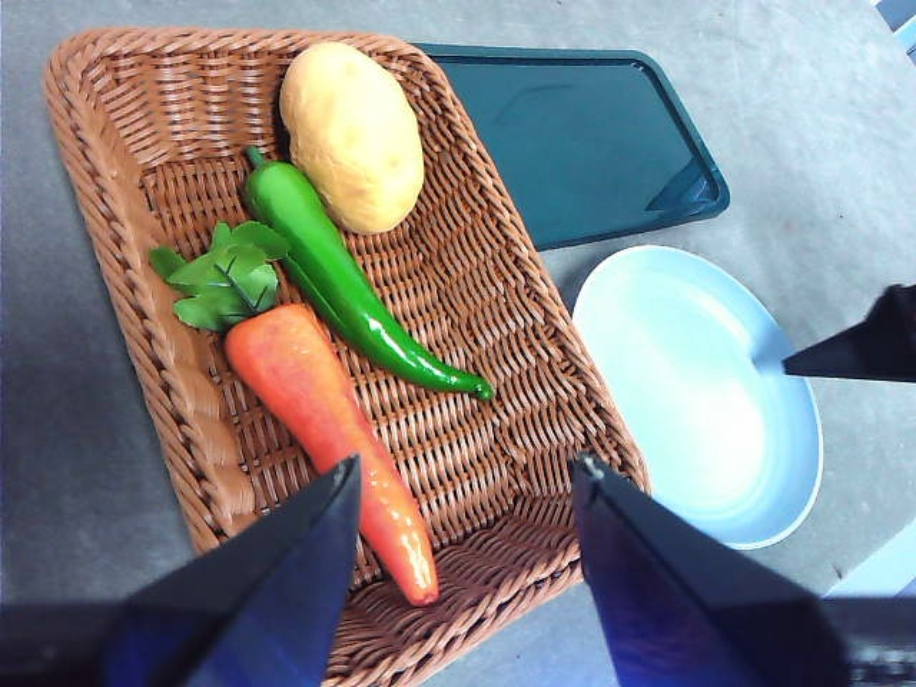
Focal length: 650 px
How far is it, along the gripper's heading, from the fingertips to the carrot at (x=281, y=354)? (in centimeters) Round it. 14 cm
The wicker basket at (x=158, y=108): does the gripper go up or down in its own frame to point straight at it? Up
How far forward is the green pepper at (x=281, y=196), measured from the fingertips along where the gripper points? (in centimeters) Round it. 20 cm
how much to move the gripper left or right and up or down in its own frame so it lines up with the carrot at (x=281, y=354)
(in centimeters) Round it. Left by 8 cm / down by 3 cm
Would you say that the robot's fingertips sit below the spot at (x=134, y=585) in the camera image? No
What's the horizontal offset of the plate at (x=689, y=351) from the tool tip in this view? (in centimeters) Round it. Right by 15 cm
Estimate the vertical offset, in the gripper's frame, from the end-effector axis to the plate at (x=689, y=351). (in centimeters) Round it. Down by 9 cm
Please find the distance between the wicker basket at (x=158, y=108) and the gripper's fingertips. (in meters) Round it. 0.27 m
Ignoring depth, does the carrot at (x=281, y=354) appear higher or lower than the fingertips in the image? Higher
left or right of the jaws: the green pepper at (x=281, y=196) Left
